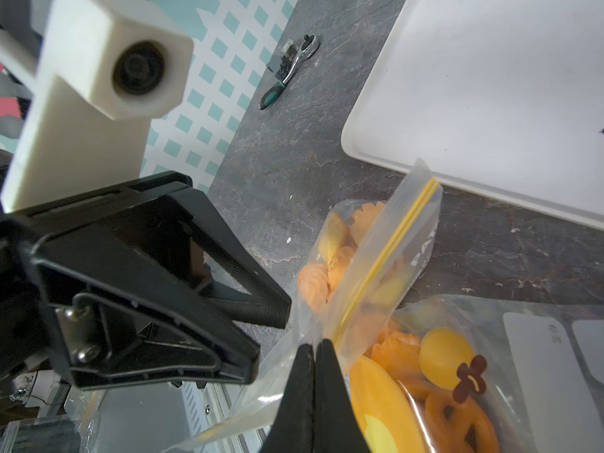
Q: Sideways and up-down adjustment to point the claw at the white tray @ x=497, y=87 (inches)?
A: right by 5.8, up by 3.4
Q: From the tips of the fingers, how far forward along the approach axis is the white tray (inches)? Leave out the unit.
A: 6.5
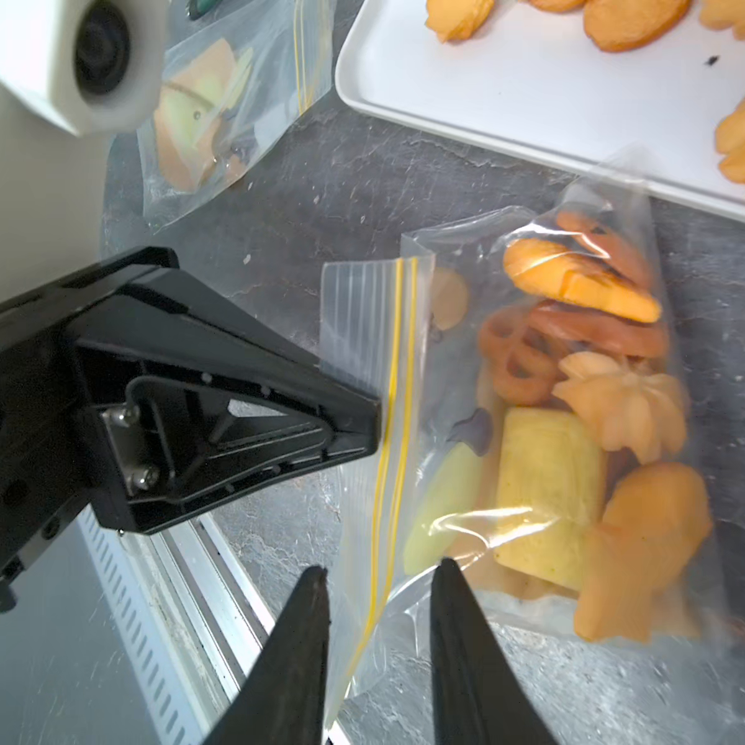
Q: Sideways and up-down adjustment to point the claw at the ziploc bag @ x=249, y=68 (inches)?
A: left by 4.3, up by 5.4
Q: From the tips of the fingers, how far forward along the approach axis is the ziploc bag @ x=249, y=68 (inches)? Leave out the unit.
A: 14.3
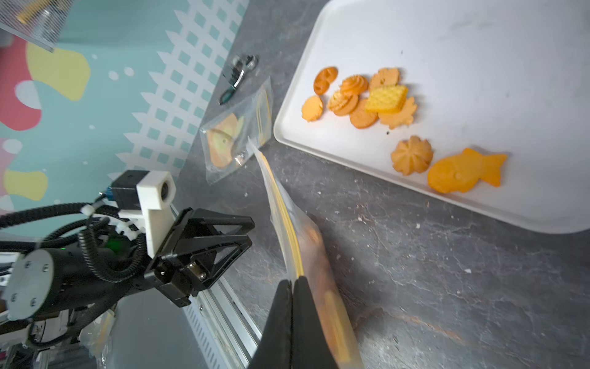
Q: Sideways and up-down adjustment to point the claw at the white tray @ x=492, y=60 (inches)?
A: right by 8.5, up by 3.7
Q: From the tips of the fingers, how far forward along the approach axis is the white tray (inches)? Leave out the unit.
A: 7.5
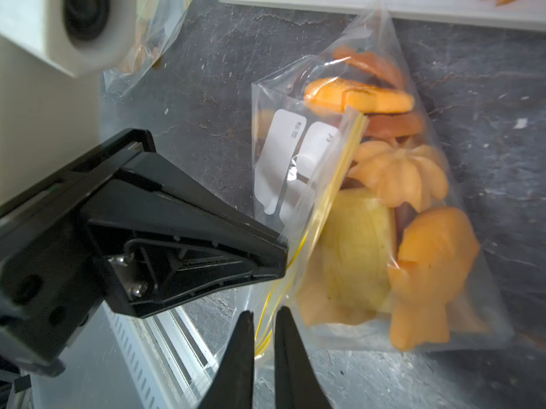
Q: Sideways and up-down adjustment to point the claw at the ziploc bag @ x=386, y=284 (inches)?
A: right by 2.2, up by 0.4
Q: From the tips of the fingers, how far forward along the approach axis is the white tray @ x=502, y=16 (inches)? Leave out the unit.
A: 2.9
